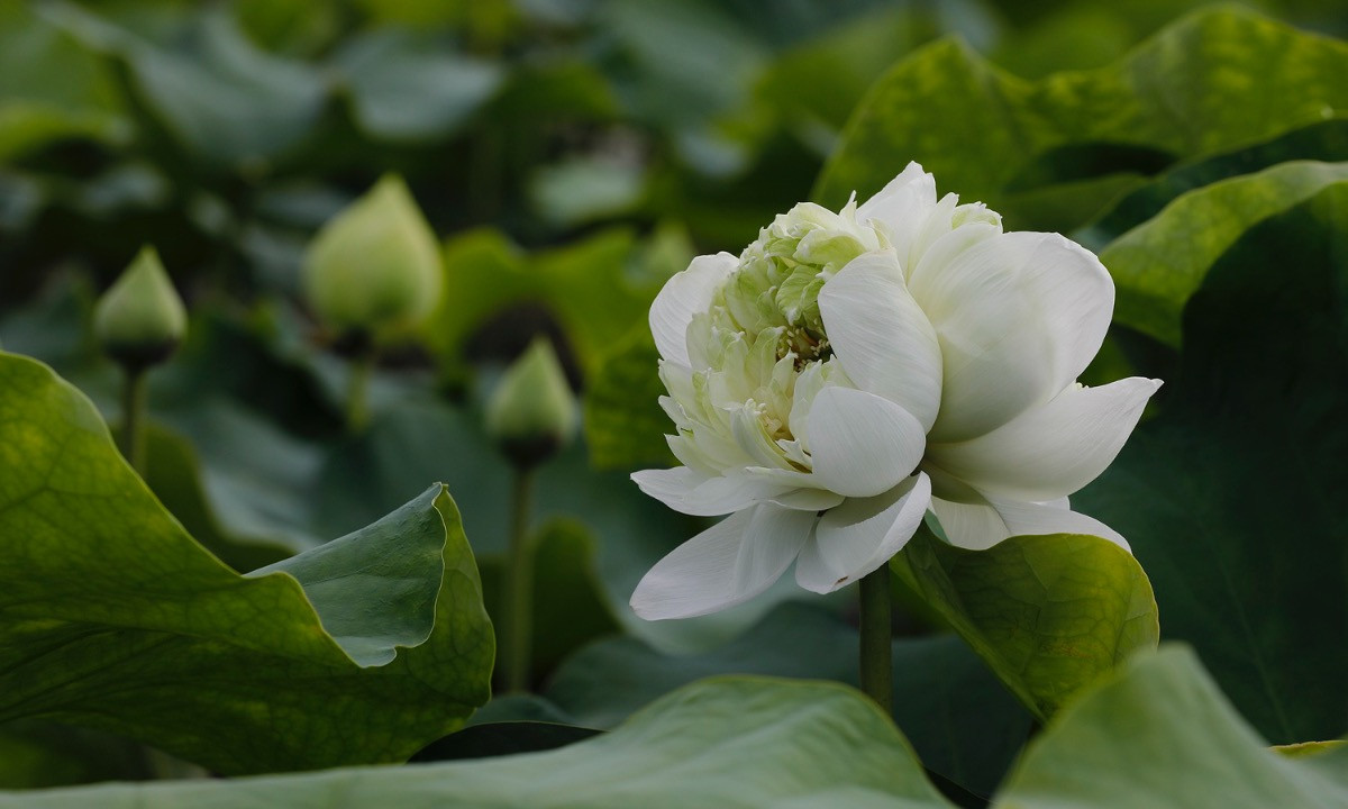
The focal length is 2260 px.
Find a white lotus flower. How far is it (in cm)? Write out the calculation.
Position in the image: (875, 393)
Edges: (640, 487), (1110, 301)
Apparent span = √((1110 − 640)² + (487 − 301)²) = 505 px
True span ≈ 16.7 cm
Depth = focal length × true span / apparent span = 2260 × 16.7 / 505 = 74.7 cm
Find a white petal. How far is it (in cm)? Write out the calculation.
Position in the image: (1049, 444)
Edges: (955, 476), (1159, 384)
Apparent span = √((1159 − 955)² + (476 − 384)²) = 224 px
True span ≈ 7.4 cm
Depth = focal length × true span / apparent span = 2260 × 7.4 / 224 = 74.7 cm
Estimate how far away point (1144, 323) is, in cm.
93.0
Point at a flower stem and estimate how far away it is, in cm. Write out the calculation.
Position in the image: (518, 585)
Edges: (515, 690), (524, 466)
Apparent span = √((524 − 515)² + (690 − 466)²) = 224 px
True span ≈ 11.5 cm
Depth = focal length × true span / apparent span = 2260 × 11.5 / 224 = 116.0 cm
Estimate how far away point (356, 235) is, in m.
1.347
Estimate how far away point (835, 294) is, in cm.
73.5
